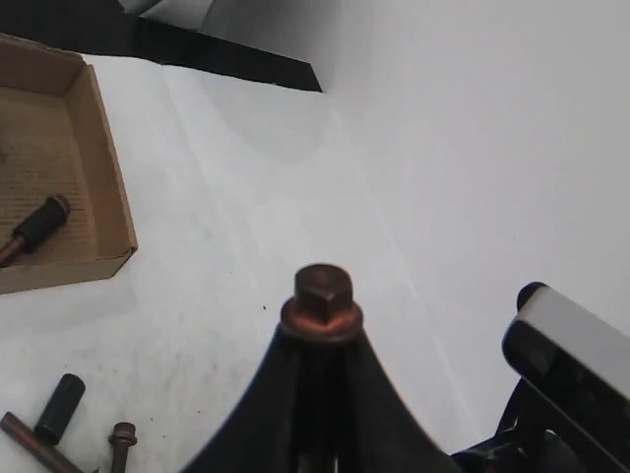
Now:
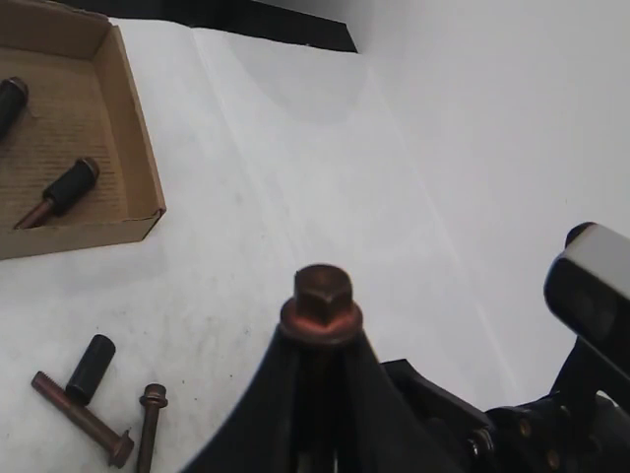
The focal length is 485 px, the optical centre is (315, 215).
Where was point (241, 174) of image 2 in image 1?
[210, 210]
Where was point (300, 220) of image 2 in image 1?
[267, 254]
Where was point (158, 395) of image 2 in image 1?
[128, 434]
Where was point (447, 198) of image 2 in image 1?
[406, 232]
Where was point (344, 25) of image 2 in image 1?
[308, 65]
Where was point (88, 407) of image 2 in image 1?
[57, 447]
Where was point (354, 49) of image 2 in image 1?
[319, 89]
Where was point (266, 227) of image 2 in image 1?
[234, 261]
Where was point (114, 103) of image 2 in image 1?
[86, 141]
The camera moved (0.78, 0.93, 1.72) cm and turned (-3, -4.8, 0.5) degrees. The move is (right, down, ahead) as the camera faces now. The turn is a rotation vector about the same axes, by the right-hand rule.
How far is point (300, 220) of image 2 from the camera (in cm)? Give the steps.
In image 1: (267, 254)
Lens distortion: small
Corrected for the turn = (267, 254) rotated by (3, 4.8, -0.5) degrees = (308, 229)
Parallax in y = 229 - 220 = 9 px, too small to triangulate
Depth by eye ≈ 48.0 cm
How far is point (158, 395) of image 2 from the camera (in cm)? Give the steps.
In image 1: (128, 434)
Lens distortion: small
Corrected for the turn = (128, 434) rotated by (3, 4.8, -0.5) degrees = (178, 400)
Parallax in x = 178 - 158 = 20 px
Pixels from centre = 178 - 315 = -137 px
Depth = (focal length × move right - pixels from centre × move ahead) / parallax = (485 × 0.78 - (-137) × 1.72) / 20 = (378.3 - (-235.64)) / 20 = 613.94 / 20 = 30.7 cm
